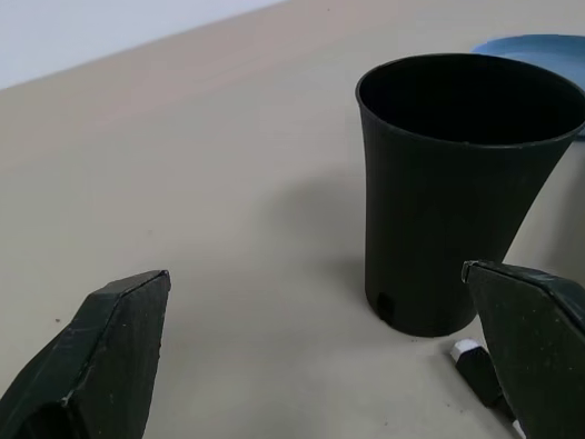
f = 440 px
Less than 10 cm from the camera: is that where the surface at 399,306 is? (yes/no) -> No.
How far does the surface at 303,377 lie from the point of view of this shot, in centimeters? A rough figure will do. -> 17 cm.
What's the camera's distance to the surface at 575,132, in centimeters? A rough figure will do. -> 14 cm.
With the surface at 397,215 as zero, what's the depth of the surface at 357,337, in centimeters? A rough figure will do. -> 3 cm.
